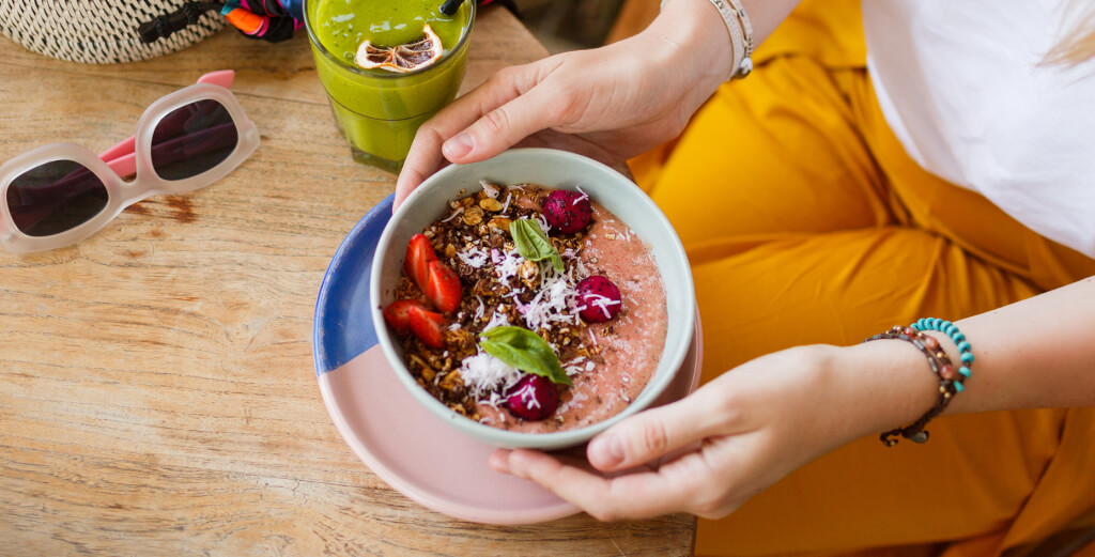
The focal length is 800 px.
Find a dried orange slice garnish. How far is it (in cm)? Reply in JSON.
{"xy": [402, 53], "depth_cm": 40.9}
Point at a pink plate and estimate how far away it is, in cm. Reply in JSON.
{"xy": [404, 419], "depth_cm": 38.0}
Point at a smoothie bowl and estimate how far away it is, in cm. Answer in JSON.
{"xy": [533, 297], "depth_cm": 37.3}
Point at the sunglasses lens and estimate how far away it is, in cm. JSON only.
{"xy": [55, 198], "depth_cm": 41.8}
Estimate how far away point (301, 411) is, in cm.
39.6
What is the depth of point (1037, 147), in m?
0.42
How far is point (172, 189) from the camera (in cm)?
44.2
